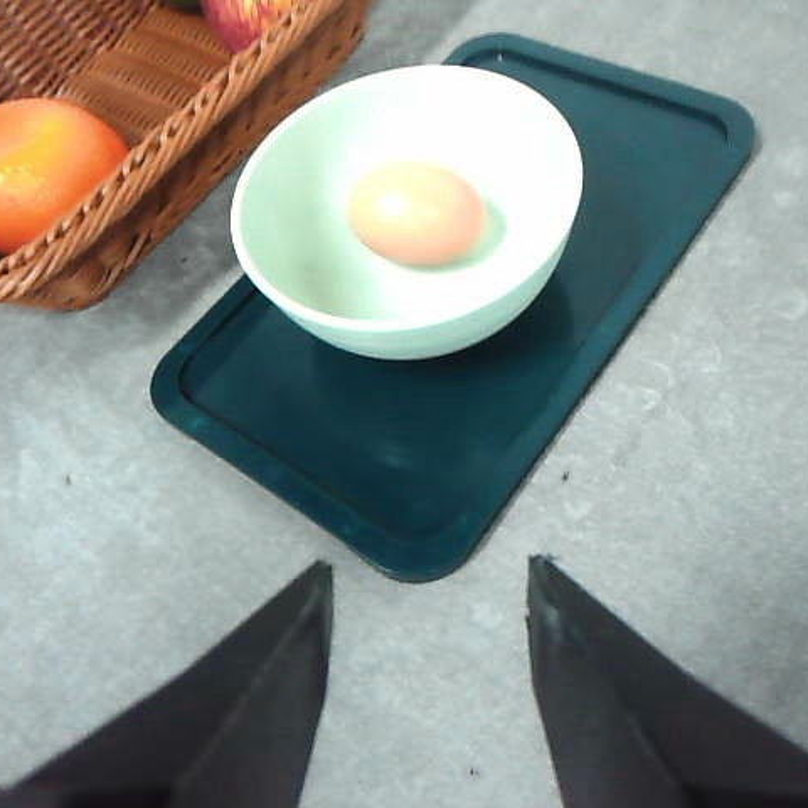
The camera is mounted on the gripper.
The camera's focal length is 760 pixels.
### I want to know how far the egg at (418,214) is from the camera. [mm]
310 millimeters from the camera.

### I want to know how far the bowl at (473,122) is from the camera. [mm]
325 millimeters from the camera.

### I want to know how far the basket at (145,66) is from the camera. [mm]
440 millimeters from the camera.

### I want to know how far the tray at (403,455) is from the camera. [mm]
299 millimeters from the camera.

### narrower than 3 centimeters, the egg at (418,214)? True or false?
False.

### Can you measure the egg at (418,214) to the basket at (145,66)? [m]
0.236 meters

